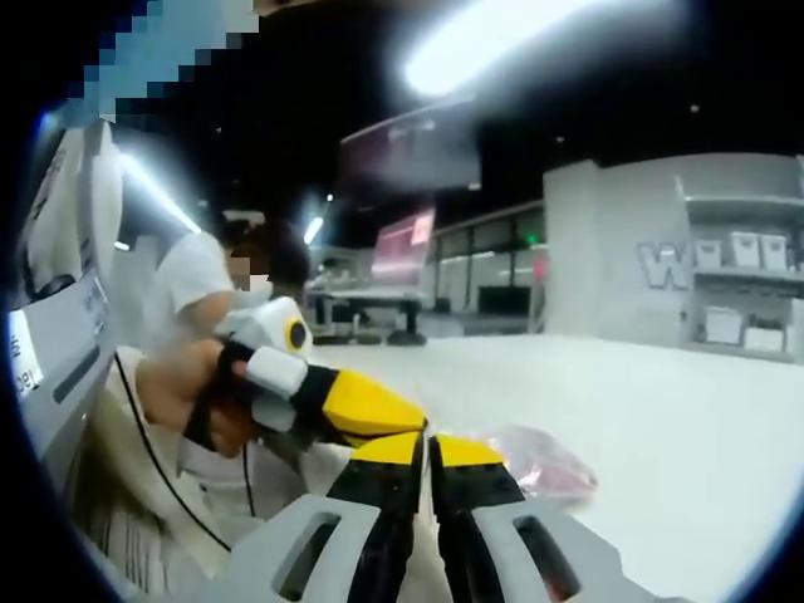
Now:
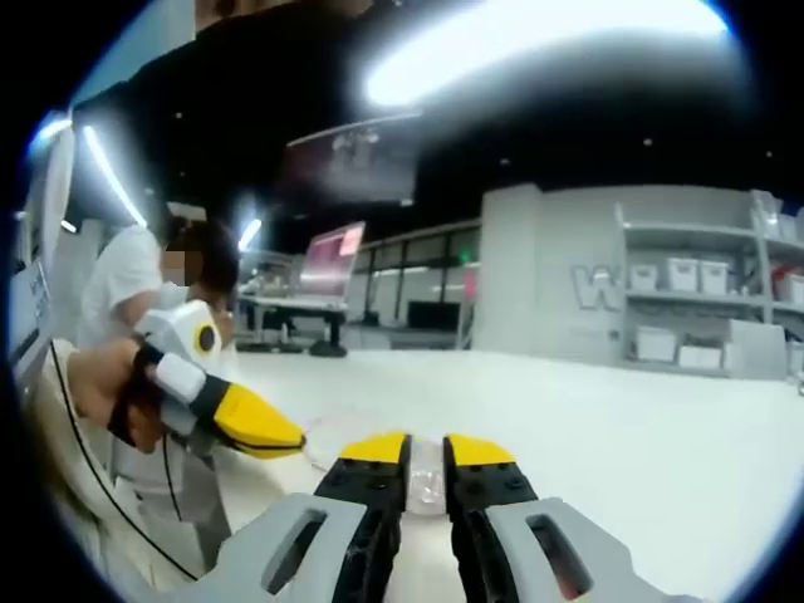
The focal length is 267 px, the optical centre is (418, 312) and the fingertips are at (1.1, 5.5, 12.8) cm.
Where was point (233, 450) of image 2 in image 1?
[333, 445]
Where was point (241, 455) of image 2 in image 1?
[341, 450]
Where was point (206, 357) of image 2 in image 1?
[298, 351]
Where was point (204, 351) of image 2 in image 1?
[294, 345]
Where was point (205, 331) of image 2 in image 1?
[295, 325]
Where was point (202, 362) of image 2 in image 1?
[298, 355]
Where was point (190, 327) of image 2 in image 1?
[279, 323]
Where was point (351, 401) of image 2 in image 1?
[429, 390]
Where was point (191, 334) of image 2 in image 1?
[281, 330]
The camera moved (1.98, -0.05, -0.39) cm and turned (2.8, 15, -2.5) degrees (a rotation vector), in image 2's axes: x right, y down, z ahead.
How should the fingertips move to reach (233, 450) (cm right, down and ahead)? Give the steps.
In image 1: (333, 445)
Lens distortion: too large to triangulate
Estimated depth ≈ 14.7 cm
Right of the camera ≈ -14.2 cm
Down from the camera ≈ 10.5 cm
From the fingertips = (right, down, depth) − fingertips = (-14.2, 10.5, 14.7) − (1.1, 5.5, 12.8) = (-15.3, 5.0, 1.9) cm
Would closing now pinch that exact spot? no
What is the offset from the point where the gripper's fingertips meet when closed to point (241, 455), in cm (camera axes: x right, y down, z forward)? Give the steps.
In image 1: (341, 450)
Lens distortion: too large to triangulate
Estimated depth ≈ 14.7 cm
Right of the camera ≈ -13.4 cm
Down from the camera ≈ 10.8 cm
From the fingertips = (right, down, depth) − fingertips = (-13.4, 10.8, 14.7) − (1.1, 5.5, 12.8) = (-14.5, 5.3, 1.9) cm
Would closing now pinch that exact spot? no
